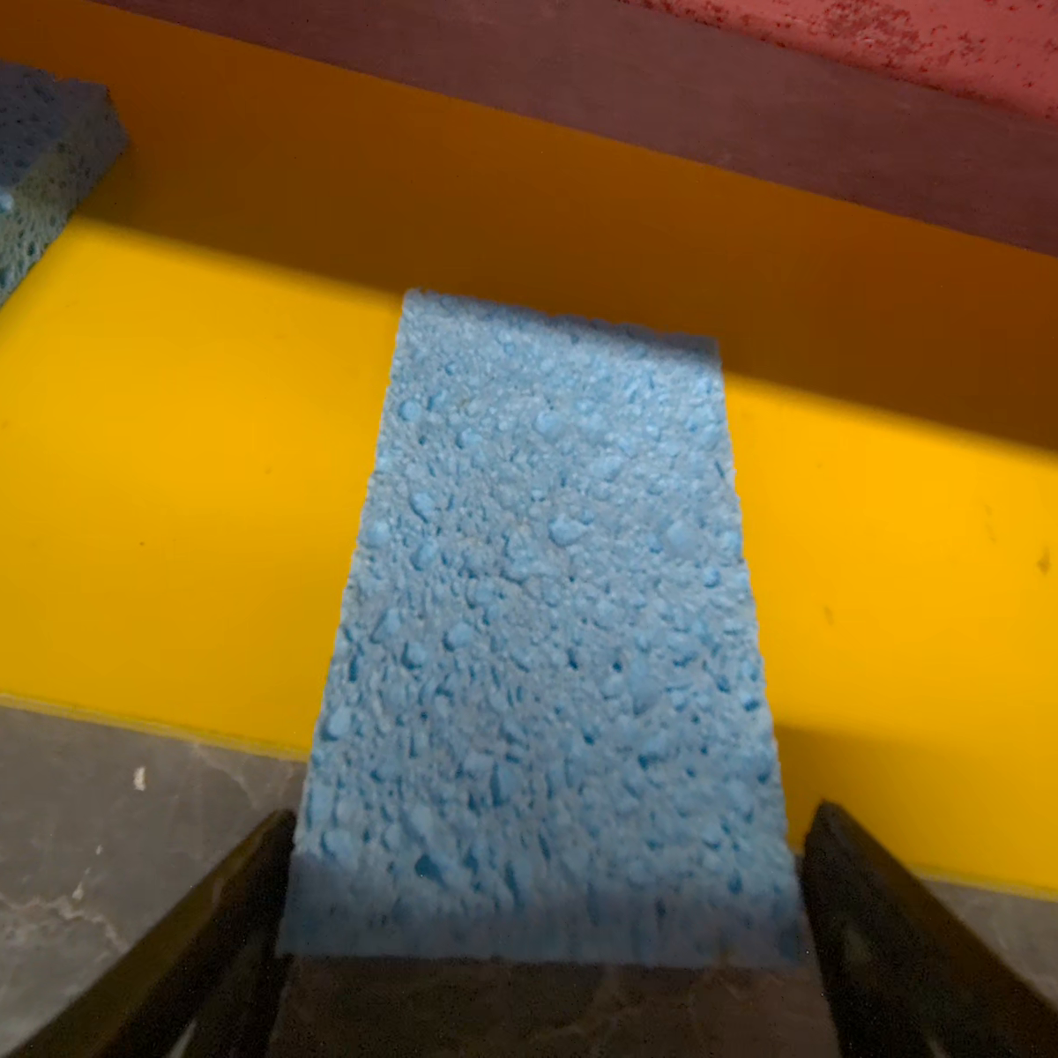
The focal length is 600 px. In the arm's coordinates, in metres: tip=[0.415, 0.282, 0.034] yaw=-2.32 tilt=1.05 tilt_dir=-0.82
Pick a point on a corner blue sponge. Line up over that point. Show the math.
Corner blue sponge: pixel (547, 795)
Going straight down, the gripper lands at: (536, 856)
Gap right in the image ≈ 0.001 m
Gap up in the image ≈ 0.008 m
Image right, in the arm's axes = (cos(yaw), sin(yaw)) = (cos(-2.32), sin(-2.32)) = (-0.681, -0.732)
Image up, in the arm's axes = (-sin(yaw), cos(yaw)) = (0.732, -0.681)
Move = gap right × image right + gap up × image up = 0.001 × (-0.681, -0.732) + 0.008 × (0.732, -0.681) = (0.005, -0.006) m
Target = tip + move = (0.415, 0.282) + (0.005, -0.006) = (0.420, 0.276) m
Distance to move = √(0.005² + (-0.006)²) = 0.008 m
Lined up before the move (within 0.02 m)? 0.008 < 0.02, so yes
